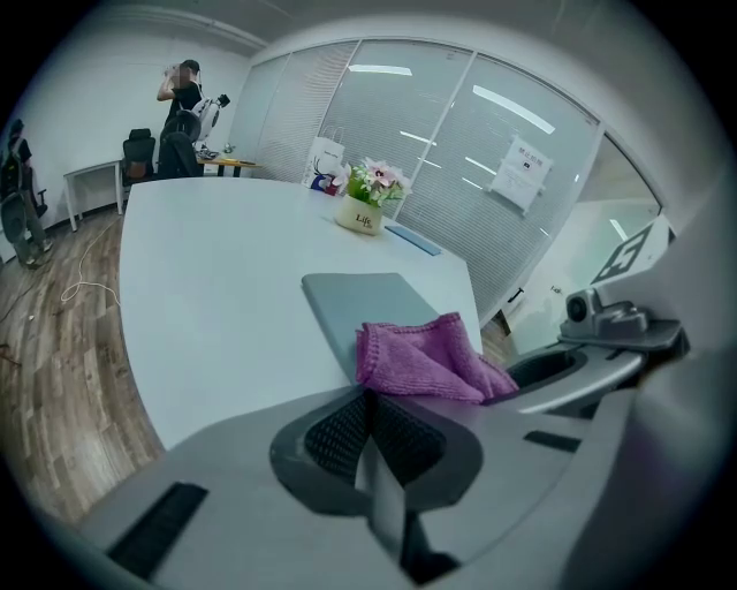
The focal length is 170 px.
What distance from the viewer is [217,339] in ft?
0.33

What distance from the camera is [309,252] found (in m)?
0.25

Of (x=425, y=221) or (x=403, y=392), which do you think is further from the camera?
(x=425, y=221)

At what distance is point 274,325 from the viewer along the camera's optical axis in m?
0.13

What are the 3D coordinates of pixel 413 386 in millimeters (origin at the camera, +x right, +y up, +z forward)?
(23, -44, 78)

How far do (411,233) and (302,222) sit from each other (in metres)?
0.52

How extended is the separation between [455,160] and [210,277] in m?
1.52

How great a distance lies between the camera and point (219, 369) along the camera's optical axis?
8.8 centimetres

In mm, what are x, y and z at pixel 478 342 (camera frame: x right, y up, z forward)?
(167, -68, 233)

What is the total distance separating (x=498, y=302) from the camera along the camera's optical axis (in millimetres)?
1203

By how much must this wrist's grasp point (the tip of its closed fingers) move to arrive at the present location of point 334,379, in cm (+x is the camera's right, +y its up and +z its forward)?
(-3.2, -0.6, 0.7)

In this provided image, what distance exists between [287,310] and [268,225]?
225 millimetres

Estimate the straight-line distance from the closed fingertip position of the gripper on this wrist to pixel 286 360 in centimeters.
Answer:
6.8

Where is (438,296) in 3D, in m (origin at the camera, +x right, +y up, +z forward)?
(0.129, 0.002, 0.306)

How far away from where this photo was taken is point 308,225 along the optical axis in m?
0.35

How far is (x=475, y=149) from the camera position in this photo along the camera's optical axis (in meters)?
0.89

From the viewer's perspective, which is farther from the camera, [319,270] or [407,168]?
[407,168]

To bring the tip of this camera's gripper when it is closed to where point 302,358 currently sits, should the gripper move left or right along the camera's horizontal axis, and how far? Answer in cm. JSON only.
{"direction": "left", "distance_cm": 5.7}

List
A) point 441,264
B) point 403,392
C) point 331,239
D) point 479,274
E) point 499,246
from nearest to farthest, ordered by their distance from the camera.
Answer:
point 403,392 → point 331,239 → point 441,264 → point 499,246 → point 479,274

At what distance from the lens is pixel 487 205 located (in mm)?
1014

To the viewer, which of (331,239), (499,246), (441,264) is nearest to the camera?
(331,239)

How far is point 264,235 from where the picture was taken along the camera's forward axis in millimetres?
247

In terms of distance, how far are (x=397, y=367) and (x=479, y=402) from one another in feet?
0.15

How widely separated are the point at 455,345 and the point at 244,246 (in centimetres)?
26.4

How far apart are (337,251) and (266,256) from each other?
4.85 inches

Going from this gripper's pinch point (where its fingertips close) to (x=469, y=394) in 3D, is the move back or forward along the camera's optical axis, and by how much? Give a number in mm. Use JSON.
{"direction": "back", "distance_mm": 37}

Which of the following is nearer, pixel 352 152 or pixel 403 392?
pixel 403 392
